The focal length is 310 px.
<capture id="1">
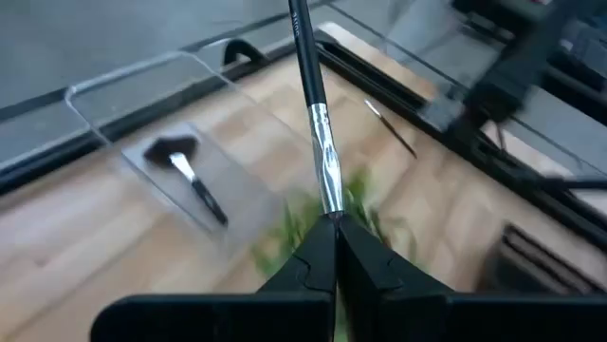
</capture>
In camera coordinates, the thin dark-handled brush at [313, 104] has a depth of 115 millimetres.
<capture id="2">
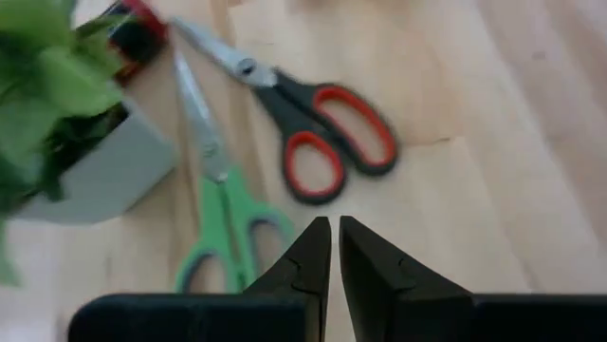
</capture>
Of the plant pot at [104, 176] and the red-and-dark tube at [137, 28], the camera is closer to the plant pot.
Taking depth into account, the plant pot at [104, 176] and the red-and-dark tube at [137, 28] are 109 millimetres apart.
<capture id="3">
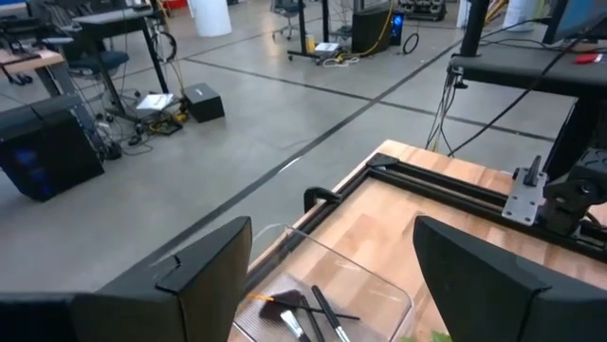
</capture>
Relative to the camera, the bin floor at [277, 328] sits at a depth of 444 millimetres.
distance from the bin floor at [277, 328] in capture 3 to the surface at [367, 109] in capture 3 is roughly 2818 millimetres
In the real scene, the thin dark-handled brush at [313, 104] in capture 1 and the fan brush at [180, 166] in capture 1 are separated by 314 millimetres, point to point.
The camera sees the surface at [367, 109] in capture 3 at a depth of 3049 millimetres.
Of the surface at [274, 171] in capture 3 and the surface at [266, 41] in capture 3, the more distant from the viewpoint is the surface at [266, 41] in capture 3.
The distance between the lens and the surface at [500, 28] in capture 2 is 223 millimetres.
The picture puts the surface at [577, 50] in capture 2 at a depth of 215 millimetres.
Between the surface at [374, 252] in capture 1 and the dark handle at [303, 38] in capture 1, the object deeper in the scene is the dark handle at [303, 38] in capture 1.
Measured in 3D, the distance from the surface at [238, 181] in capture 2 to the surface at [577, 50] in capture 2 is 251 millimetres.
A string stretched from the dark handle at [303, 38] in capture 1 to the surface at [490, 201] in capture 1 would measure 527 millimetres.
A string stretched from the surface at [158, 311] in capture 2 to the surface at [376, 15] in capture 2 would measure 248 millimetres.
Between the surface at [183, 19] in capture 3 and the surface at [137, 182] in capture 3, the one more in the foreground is the surface at [137, 182] in capture 3.
